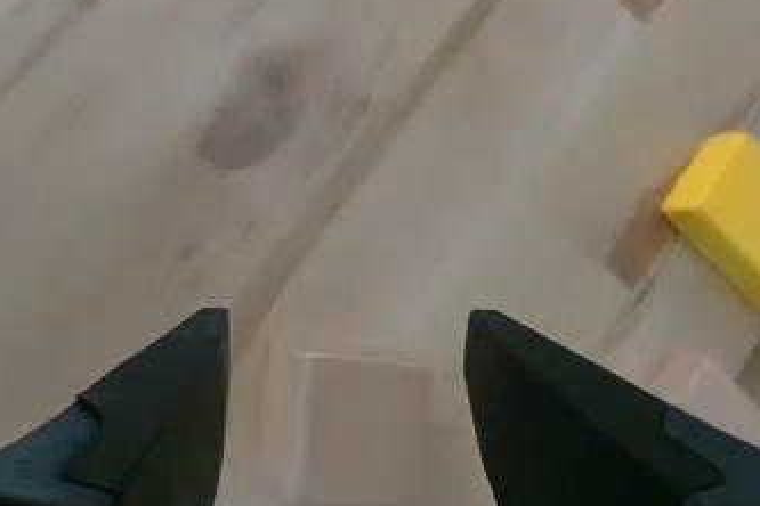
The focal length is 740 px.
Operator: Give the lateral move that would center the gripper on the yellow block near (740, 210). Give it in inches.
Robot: 4.4 inches to the right
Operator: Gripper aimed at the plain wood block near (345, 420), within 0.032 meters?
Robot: no
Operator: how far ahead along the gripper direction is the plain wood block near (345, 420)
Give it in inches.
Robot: roughly 2.3 inches
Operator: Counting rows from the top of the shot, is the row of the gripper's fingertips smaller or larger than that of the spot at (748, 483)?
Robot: smaller
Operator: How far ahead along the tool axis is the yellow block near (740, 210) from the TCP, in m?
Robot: roughly 0.093 meters
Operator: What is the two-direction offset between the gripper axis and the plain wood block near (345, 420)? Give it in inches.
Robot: 0.1 inches to the right, 2.1 inches down
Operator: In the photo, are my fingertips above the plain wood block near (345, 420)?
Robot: yes
